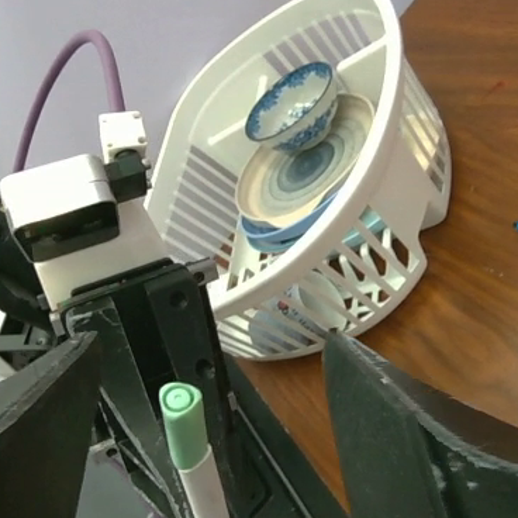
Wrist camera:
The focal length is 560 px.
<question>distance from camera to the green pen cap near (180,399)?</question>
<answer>Close to 15.6 cm.</answer>
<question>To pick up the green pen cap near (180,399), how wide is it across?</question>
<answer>About 1.2 cm, judging by the image.</answer>
